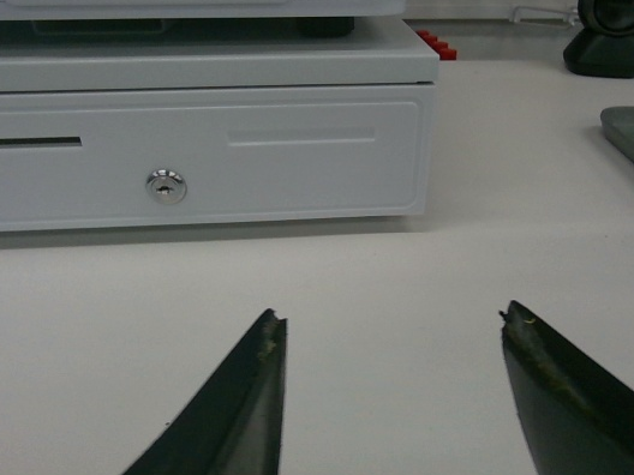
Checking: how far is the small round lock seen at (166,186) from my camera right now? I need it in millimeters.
274 mm.
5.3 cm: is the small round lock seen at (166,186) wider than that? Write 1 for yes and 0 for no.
0
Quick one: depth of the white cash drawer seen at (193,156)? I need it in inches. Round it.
11 in.
